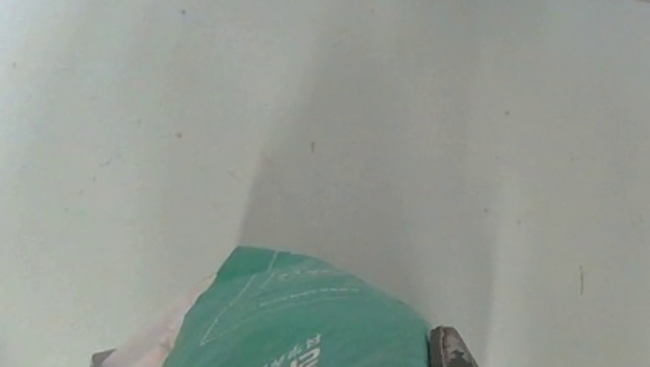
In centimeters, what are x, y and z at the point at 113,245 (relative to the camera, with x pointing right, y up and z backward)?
(-15.2, -4.7, -54.0)

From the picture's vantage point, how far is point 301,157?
58.2 centimetres

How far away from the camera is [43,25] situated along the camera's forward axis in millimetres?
637

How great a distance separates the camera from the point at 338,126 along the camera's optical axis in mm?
599

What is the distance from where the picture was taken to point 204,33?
640mm

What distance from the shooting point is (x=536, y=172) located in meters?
0.58

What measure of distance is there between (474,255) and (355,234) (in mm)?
95

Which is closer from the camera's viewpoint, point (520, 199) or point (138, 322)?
point (138, 322)

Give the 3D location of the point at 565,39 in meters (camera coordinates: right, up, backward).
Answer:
(0.228, 0.136, -0.656)

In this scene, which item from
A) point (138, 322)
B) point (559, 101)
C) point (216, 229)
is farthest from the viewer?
point (559, 101)

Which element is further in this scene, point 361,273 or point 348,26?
point 348,26

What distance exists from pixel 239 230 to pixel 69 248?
120 millimetres

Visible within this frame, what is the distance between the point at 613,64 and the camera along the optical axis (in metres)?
0.64

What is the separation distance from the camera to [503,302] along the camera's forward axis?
1.722 feet

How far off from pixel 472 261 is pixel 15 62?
399mm

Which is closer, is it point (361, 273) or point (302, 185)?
point (361, 273)

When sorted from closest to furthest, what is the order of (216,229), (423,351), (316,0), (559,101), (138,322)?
(423,351) < (138,322) < (216,229) < (559,101) < (316,0)

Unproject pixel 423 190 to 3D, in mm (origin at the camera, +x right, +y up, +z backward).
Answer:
(81, -6, -571)

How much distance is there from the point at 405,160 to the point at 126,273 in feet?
0.76

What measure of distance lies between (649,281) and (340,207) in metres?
0.26

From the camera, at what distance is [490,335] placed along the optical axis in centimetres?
51.2

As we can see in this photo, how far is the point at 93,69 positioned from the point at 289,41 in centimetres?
16.1

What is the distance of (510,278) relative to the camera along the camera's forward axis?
21.05 inches
